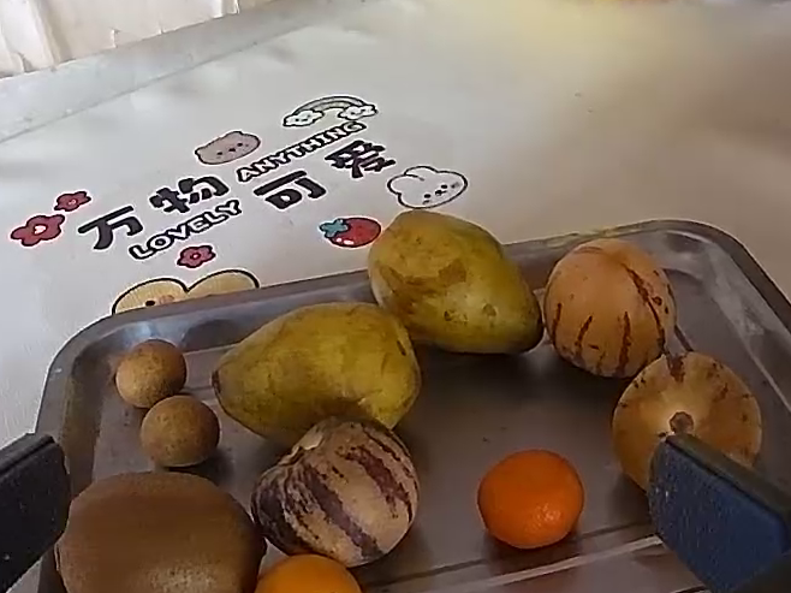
Operator: Compared to 0.02 m, is the small orange located at (531,491) wider?
Robot: yep
Operator: What depth would a depth sensor at the camera report for the small orange located at (531,491)? Answer in a sentence.
Robot: In camera coordinates, the small orange located at (531,491) has a depth of 0.269 m.
